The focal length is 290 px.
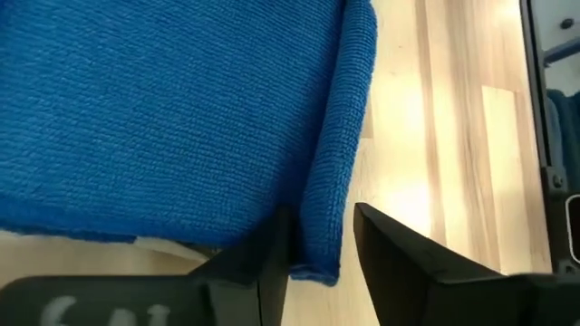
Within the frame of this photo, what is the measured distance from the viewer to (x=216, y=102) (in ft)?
0.332

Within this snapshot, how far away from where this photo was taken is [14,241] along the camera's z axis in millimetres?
76

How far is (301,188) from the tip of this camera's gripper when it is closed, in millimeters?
13

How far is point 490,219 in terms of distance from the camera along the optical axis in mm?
158

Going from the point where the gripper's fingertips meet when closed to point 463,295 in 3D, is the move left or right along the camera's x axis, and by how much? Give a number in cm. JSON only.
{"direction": "right", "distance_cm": 1.8}

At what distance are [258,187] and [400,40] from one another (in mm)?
98

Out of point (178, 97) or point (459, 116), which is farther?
point (459, 116)

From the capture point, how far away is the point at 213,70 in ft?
0.335

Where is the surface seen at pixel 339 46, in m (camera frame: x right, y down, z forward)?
(0.020, -0.052, 0.127)

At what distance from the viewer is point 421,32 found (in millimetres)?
145

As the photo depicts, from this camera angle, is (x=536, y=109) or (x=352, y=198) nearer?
(x=352, y=198)

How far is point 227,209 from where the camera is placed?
98 millimetres

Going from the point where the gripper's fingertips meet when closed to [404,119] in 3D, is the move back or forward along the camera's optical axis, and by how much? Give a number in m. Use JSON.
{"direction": "forward", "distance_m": 0.025}

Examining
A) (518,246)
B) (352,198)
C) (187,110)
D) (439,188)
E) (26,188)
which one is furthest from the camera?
(518,246)

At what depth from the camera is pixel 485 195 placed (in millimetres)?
157

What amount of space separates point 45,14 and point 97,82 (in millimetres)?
21

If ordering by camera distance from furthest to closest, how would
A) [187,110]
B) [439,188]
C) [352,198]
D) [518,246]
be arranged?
[518,246] > [439,188] > [352,198] > [187,110]

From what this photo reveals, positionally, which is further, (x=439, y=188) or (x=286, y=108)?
(x=439, y=188)

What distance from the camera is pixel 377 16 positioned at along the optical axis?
135 mm

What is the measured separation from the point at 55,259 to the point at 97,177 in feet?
0.079

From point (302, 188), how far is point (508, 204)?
132mm

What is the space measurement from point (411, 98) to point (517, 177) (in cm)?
9.2

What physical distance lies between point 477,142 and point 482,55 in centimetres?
5.2

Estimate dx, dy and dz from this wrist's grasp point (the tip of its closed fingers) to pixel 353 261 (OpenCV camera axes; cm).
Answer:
(1.5, 2.0, 1.0)

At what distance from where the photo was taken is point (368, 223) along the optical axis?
88mm

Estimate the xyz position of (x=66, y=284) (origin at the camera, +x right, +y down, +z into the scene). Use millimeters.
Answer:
(-27, 14, 35)

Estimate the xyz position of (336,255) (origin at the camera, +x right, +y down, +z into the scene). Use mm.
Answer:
(14, 29, 94)
